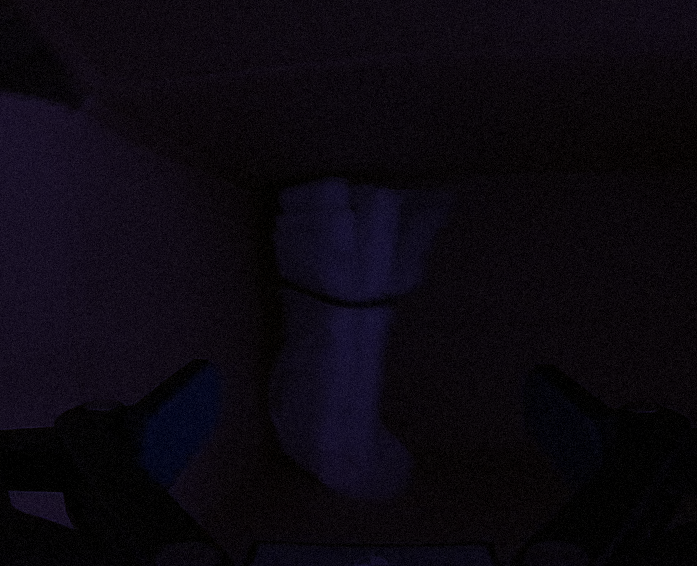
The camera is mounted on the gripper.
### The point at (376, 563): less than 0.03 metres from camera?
No

